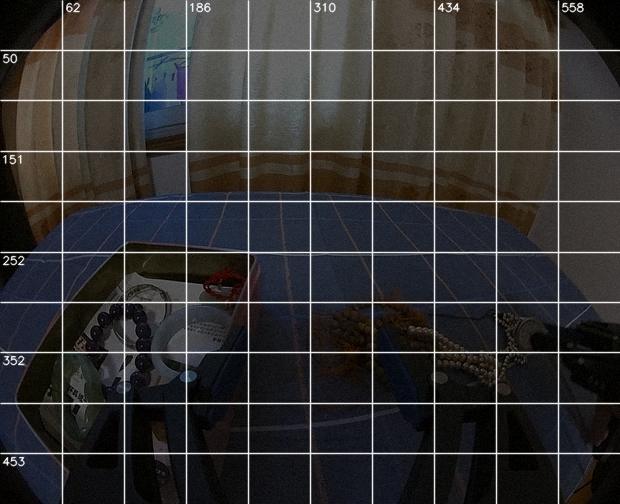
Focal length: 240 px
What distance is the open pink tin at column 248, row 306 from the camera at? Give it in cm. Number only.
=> 14.9
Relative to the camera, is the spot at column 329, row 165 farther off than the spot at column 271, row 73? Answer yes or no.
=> Yes
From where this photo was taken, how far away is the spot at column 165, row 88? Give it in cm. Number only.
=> 84.5
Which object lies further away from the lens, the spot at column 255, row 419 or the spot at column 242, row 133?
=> spot at column 242, row 133
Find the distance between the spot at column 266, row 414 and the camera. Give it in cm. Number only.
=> 12.4
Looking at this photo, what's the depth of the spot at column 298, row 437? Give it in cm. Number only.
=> 11.3
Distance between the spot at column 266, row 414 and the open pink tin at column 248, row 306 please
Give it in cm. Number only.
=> 7.1
